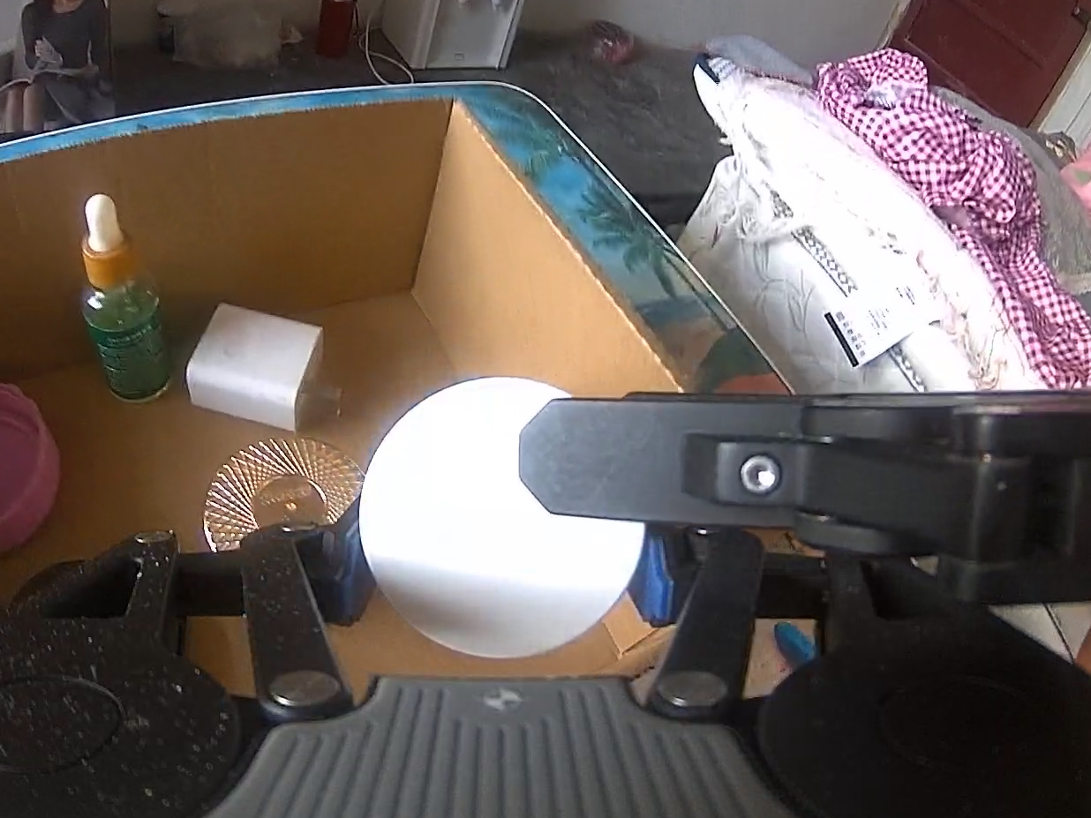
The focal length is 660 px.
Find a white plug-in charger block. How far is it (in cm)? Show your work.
Pixel: (252, 367)
Edge pixels: (239, 417), (266, 314)
Size in pixels = √((266 - 239)² + (417 - 314)²) = 106 px
True size ≈ 4.6 cm
Depth = focal length · true size / size in pixels = 660 · 4.6 / 106 = 28.6 cm
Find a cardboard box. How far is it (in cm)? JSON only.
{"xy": [384, 224], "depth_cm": 30.5}
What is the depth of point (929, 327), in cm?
42.1
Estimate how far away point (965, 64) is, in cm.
208.5
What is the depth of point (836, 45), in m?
2.326
